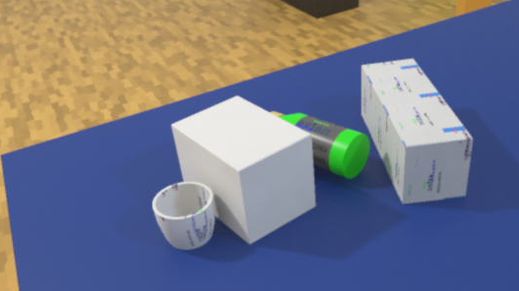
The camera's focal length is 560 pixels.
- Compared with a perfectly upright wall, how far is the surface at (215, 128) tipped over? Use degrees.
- 90 deg
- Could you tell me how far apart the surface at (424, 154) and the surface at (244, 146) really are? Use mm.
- 146 millimeters
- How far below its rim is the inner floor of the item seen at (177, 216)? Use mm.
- 33 millimeters
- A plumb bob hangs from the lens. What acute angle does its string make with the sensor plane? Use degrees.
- 32 deg
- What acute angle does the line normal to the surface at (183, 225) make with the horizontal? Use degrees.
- 2 deg
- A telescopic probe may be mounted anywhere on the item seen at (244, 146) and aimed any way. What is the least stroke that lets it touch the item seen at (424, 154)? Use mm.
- 73 millimeters
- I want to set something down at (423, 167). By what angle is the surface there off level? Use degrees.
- 90 deg
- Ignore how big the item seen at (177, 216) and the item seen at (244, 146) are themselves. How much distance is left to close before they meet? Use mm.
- 5 millimeters
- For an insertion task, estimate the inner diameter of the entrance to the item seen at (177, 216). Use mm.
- 46 millimeters
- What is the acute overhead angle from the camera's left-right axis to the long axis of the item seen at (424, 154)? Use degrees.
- 86 deg
